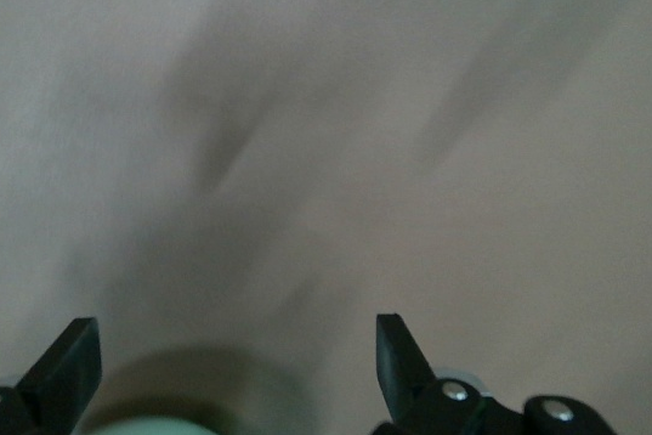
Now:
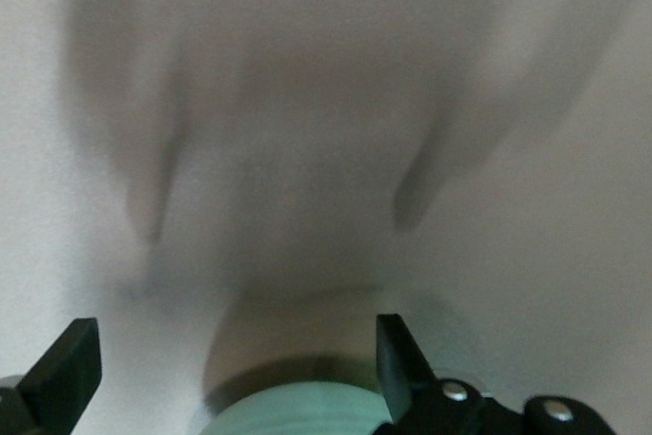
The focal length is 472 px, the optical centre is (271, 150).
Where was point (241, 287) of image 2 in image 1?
[149, 319]
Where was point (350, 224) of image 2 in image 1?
[244, 291]
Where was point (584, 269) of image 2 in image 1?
hidden
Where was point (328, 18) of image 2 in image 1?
[272, 153]
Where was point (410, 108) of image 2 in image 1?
[306, 223]
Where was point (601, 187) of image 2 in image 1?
[412, 309]
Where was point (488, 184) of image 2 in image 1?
[343, 287]
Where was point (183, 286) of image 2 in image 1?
[106, 307]
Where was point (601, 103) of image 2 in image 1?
[420, 253]
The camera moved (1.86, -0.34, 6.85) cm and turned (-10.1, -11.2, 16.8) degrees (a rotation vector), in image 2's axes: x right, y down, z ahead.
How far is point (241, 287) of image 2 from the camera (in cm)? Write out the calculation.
Match in image 1: (149, 319)
Lens distortion: small
Without the rotation = (149, 319) rotated by (10.1, 11.2, -16.8) degrees = (285, 241)
Disparity in y = 241 - 287 = -46 px
Pixels from centre = 241 - 150 = 91 px
Depth = (focal length × move down - pixels from centre × move ahead) / disparity = (472 × (-0.34) - 91 × 6.85) / (-46) = (-160.48 - 623.35) / (-46) = -783.83 / (-46) = 17.0 cm
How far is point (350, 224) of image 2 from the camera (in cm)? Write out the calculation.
Match in image 1: (244, 291)
Lens distortion: small
Without the rotation = (244, 291) rotated by (10.1, 11.2, -16.8) degrees = (364, 195)
Disparity in y = 195 - 224 = -29 px
Pixels from centre = 195 - 150 = 45 px
Depth = (focal length × move down - pixels from centre × move ahead) / disparity = (472 × (-0.34) - 45 × 6.85) / (-29) = (-160.48 - 308.25) / (-29) = -468.73 / (-29) = 16.2 cm
